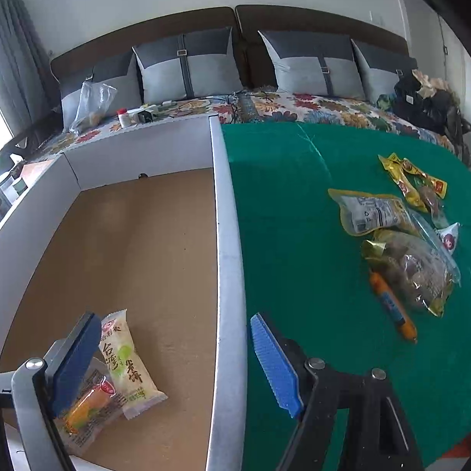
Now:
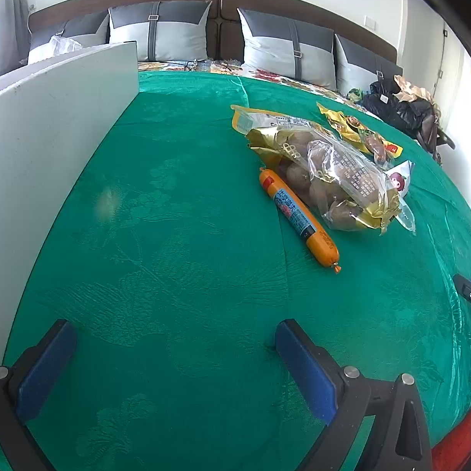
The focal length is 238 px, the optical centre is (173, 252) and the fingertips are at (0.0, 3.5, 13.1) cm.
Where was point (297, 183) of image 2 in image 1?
[391, 279]
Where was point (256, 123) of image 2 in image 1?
[354, 215]
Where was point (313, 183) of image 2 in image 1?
[404, 284]
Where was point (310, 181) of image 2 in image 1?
[402, 281]
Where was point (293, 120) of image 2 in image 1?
[378, 202]
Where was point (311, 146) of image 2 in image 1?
[406, 260]
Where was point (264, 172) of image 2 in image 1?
[373, 275]
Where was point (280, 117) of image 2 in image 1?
[368, 202]
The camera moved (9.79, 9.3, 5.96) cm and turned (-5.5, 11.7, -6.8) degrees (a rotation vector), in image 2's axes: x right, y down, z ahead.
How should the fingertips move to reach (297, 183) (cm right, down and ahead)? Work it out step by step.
Same point in image 1: (391, 279)
Lens distortion: too large to triangulate
Estimated depth: about 16.4 cm
Right of the camera: about 9.8 cm
Down from the camera: about -5.4 cm
From the fingertips = (right, down, depth) - fingertips = (9.8, -5.4, 16.4) - (0.0, 3.5, 13.1) = (9.8, -8.9, 3.3) cm
Between the fingers? no
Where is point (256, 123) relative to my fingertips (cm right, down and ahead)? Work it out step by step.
Same point in image 1: (354, 215)
Lens distortion: too large to triangulate
Estimated depth: about 21.8 cm
Right of the camera: about 8.9 cm
Down from the camera: about -13.9 cm
From the fingertips = (right, down, depth) - fingertips = (8.9, -13.9, 21.8) - (0.0, 3.5, 13.1) = (8.9, -17.4, 8.7) cm
Between the fingers? no
